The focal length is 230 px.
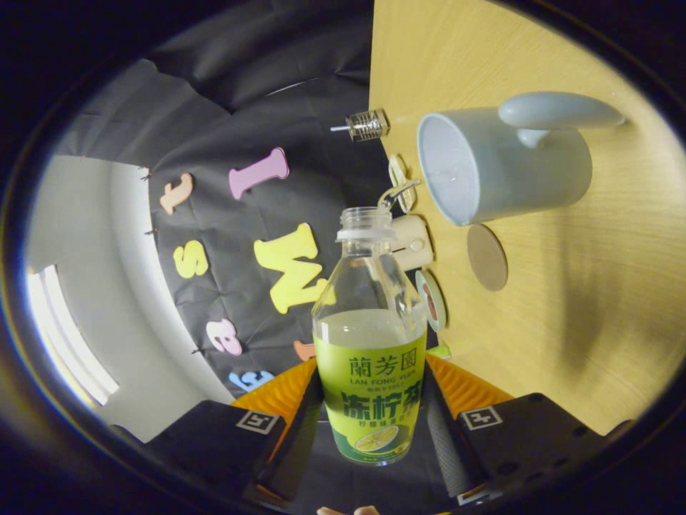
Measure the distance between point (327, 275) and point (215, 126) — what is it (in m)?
0.992

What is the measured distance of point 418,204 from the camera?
1.721ft

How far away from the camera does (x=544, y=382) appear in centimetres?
14.6

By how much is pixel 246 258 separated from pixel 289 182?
0.402 metres

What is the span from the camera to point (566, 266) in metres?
0.125

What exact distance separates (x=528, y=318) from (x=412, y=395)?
0.678 feet

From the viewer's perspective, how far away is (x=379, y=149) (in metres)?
0.715

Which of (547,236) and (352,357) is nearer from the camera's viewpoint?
(352,357)

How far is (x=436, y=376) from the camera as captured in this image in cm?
9.7

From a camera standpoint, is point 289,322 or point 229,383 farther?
point 229,383

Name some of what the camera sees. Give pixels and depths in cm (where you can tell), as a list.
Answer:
- pale cup (509, 167)
- bottle (370, 343): 9.4 cm
- round coaster (485, 257): 27.8 cm
- wooden table (552, 343): 14.5 cm

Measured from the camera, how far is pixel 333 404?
0.333 feet

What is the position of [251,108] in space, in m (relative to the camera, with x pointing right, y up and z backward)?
(-0.437, 0.755, -0.746)

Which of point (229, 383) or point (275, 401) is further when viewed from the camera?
point (229, 383)

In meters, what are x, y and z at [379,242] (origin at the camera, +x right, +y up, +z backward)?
(0.018, 0.009, -0.114)

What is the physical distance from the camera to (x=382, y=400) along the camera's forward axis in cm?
9.2

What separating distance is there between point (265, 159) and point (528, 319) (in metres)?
0.964

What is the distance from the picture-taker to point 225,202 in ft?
2.906
